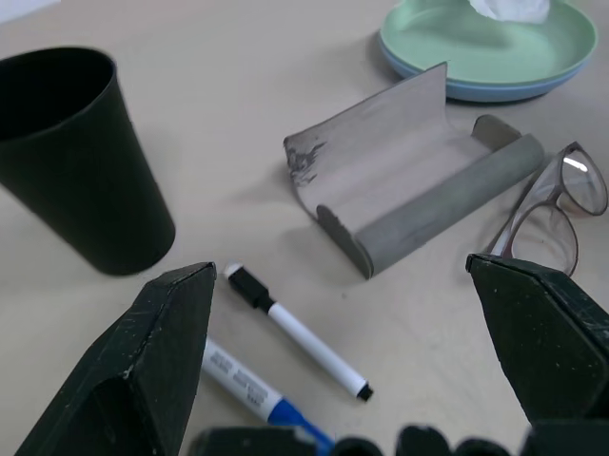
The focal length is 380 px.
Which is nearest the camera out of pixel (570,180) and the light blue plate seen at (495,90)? Pixel (570,180)
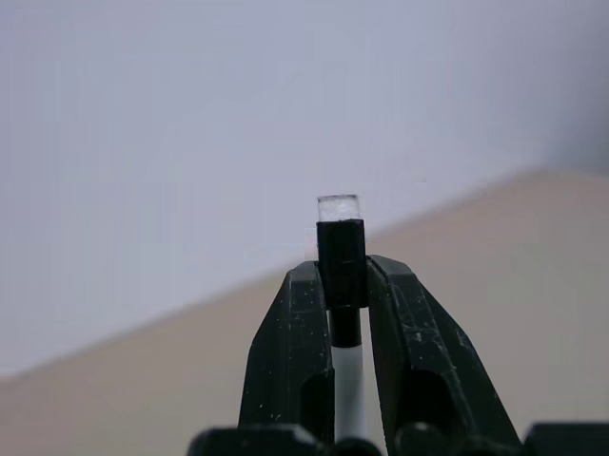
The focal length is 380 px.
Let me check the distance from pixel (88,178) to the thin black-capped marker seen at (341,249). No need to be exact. About 50 cm
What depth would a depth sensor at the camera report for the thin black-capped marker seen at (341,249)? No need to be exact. About 10 cm
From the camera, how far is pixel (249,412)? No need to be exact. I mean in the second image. About 6 cm
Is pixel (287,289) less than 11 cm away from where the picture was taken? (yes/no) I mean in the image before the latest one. No
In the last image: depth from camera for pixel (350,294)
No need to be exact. About 10 cm
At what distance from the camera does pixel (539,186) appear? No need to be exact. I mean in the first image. About 24 cm
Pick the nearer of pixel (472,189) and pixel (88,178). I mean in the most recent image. Pixel (88,178)
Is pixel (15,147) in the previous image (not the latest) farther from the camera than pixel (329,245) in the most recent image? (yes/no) Yes
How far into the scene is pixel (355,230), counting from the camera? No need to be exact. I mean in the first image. About 24 cm
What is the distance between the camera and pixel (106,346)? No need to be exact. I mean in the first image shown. About 6 cm
